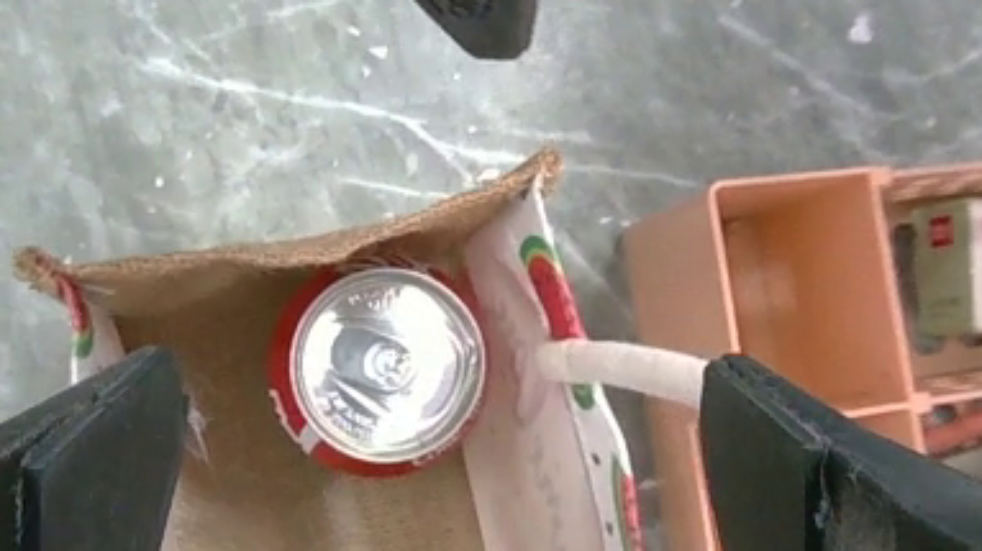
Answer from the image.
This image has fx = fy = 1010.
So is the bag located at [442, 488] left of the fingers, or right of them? From what I can see, left.
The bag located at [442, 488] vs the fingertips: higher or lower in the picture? The bag located at [442, 488] is lower in the picture.
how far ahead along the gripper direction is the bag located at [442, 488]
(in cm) The bag located at [442, 488]: 9.4 centimeters.
